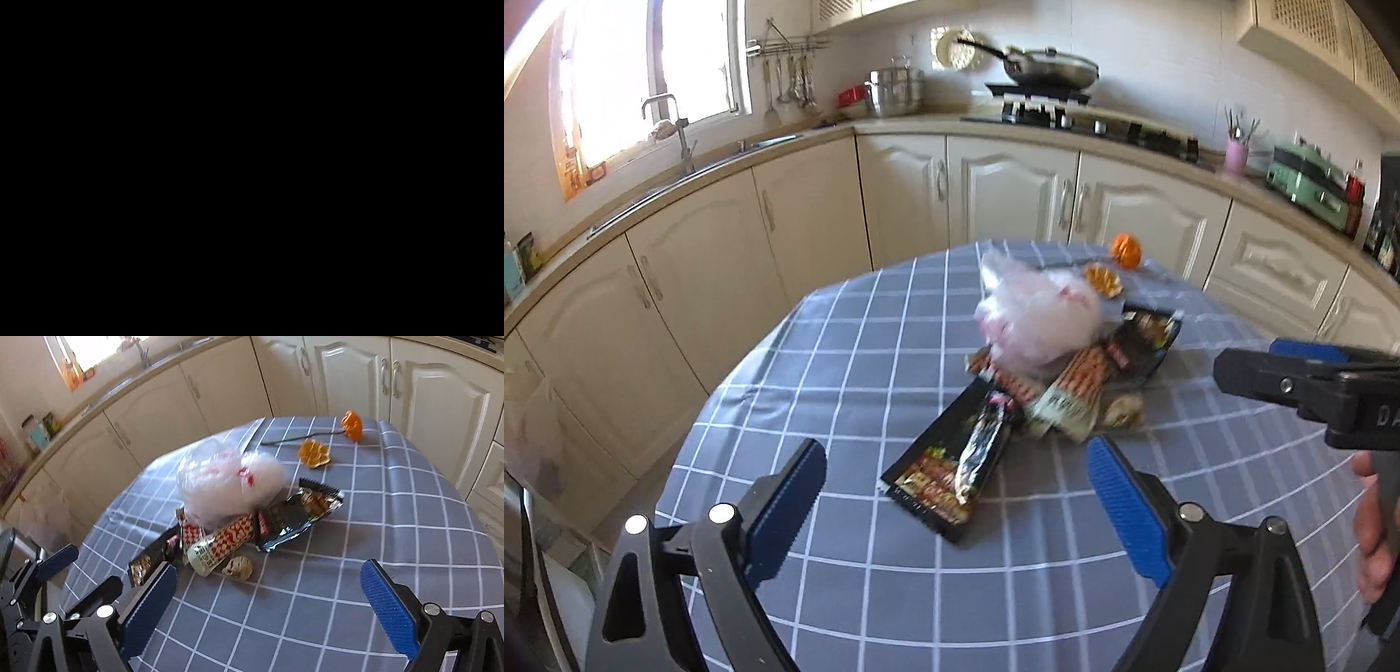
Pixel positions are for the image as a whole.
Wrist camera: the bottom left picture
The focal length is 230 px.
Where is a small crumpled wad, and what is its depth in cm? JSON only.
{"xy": [238, 566], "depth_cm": 19.1}
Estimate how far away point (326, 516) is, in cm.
21.5
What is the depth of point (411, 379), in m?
0.57
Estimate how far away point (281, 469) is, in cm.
24.1
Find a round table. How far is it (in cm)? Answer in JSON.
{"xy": [397, 537], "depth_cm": 18.0}
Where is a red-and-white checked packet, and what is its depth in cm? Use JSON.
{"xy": [226, 542], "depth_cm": 21.1}
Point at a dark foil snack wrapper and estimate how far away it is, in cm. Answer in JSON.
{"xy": [300, 510], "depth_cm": 21.2}
